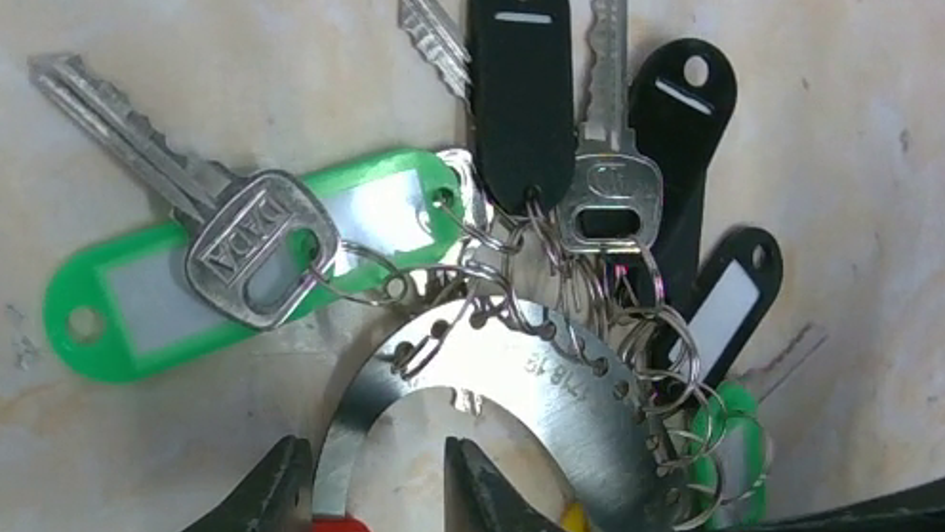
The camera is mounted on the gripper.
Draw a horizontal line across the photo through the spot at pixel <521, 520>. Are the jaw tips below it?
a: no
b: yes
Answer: a: no
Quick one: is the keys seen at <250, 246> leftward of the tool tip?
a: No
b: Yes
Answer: b: Yes
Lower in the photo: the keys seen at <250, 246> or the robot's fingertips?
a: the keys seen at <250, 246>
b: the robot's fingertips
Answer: b: the robot's fingertips
